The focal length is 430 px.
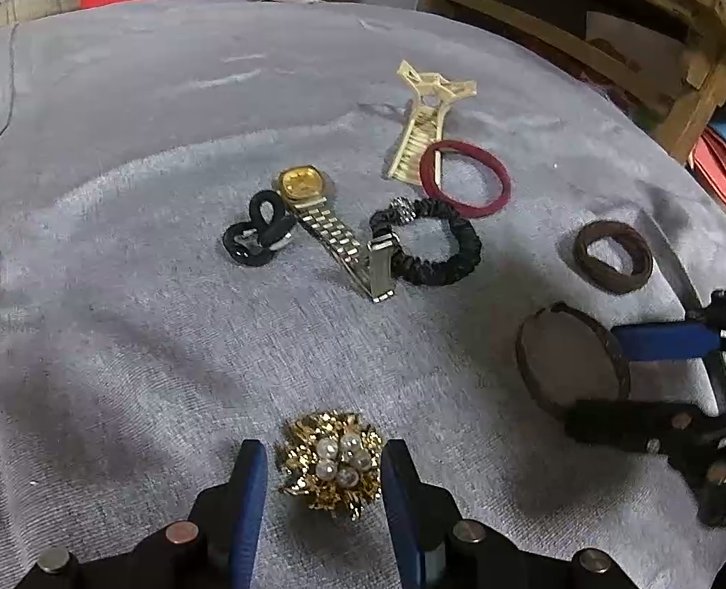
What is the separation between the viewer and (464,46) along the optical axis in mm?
438

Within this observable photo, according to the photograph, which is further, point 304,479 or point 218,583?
point 304,479

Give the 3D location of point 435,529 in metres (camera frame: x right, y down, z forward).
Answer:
(0.016, 0.048, 0.078)

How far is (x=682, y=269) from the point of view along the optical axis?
0.211m

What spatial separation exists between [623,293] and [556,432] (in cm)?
10.2

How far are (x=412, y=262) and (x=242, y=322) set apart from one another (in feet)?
0.253

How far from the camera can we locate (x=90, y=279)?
0.174 meters

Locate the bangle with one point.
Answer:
[573, 356]

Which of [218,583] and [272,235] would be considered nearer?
[218,583]

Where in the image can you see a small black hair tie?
[253, 231]

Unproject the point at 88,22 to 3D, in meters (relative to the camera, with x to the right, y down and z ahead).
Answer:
(-0.354, -0.391, 0.409)

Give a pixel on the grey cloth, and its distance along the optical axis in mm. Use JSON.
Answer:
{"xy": [109, 297], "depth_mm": 168}

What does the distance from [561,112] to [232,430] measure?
0.423 metres

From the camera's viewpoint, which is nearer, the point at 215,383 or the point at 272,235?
the point at 215,383

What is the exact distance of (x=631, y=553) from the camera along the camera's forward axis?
0.410 feet

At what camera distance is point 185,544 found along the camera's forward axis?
0.219ft

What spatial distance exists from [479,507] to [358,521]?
43 mm

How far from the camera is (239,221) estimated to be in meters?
0.203

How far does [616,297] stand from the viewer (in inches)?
8.14

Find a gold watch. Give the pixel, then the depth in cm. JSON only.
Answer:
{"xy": [319, 212], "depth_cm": 20.9}

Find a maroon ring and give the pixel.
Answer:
[466,178]

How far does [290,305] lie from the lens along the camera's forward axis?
0.173 metres

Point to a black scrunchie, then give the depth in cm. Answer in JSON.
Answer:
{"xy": [430, 241], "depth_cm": 20.8}
